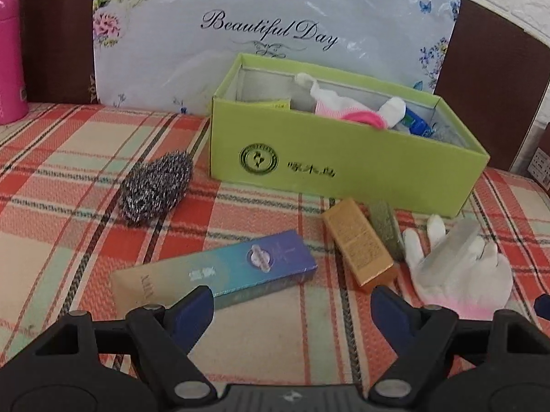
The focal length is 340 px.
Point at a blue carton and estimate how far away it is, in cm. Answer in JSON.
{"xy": [241, 270], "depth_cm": 23.0}
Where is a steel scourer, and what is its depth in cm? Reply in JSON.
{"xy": [154, 187], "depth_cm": 26.1}
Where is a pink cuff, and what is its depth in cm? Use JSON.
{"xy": [470, 308], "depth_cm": 25.5}
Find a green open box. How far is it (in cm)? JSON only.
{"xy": [343, 173], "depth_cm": 32.4}
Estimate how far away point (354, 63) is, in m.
0.413
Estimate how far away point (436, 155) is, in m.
0.305
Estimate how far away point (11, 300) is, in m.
0.180
